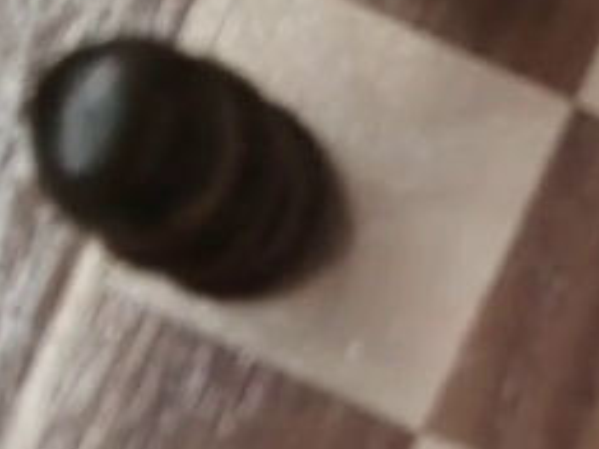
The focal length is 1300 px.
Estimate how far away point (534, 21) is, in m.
0.108
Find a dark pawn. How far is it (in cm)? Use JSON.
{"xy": [161, 151], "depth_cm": 6.8}
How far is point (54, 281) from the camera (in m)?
0.109
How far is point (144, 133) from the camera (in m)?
0.067
